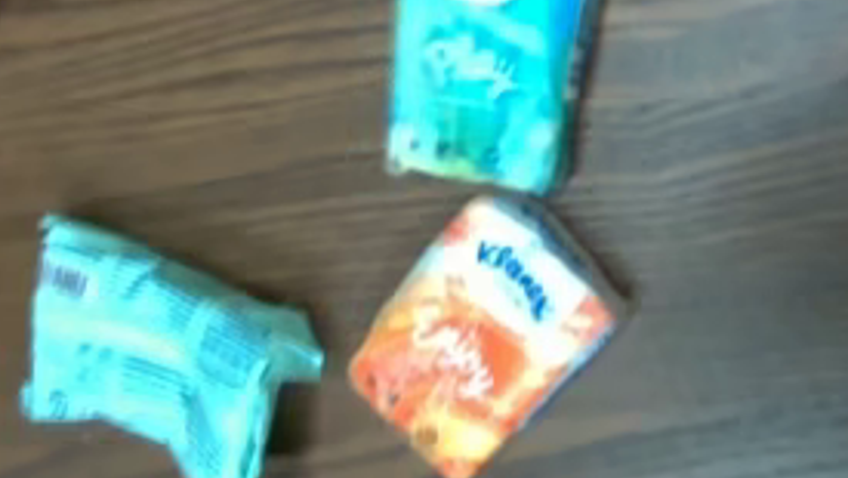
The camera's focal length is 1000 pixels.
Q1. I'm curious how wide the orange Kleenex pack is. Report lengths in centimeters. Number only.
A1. 5.3

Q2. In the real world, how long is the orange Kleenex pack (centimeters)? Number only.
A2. 7.8

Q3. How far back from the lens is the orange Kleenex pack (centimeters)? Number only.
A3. 28.5

